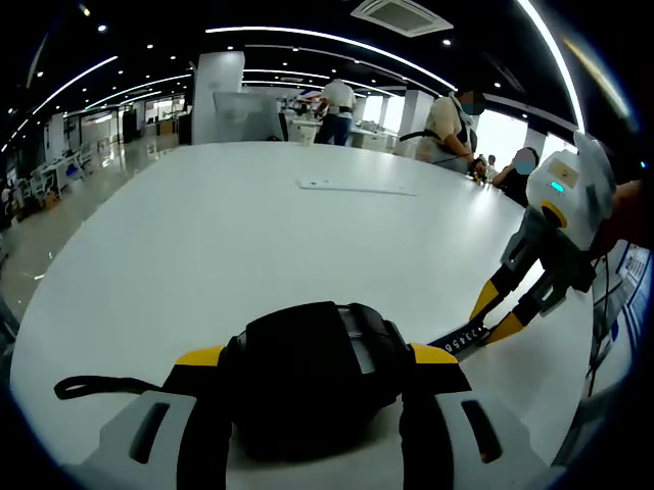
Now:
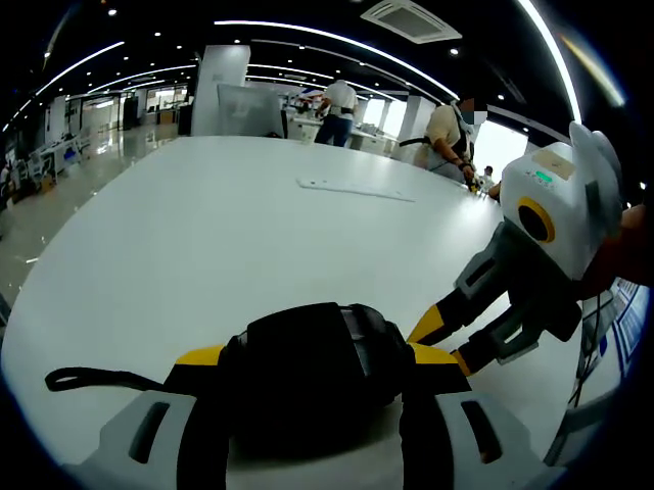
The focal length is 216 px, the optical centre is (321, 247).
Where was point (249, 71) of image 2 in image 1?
[245, 77]
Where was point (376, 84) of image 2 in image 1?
[373, 81]
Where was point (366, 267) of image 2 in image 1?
[372, 265]
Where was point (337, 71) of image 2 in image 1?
[333, 71]
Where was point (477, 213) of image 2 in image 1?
[483, 203]
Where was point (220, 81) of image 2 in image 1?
[216, 88]
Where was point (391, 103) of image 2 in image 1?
[390, 99]
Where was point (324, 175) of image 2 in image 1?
[326, 174]
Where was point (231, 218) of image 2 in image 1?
[233, 224]
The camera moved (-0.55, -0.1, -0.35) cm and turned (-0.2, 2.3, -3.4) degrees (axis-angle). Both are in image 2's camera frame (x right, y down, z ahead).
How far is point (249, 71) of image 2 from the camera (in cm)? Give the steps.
Same point in image 1: (245, 77)
Lens distortion: too large to triangulate
Estimated depth ≈ 445.3 cm
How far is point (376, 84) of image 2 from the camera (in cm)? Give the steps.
Same point in image 1: (373, 81)
Lens distortion: too large to triangulate
Estimated depth ≈ 480.7 cm
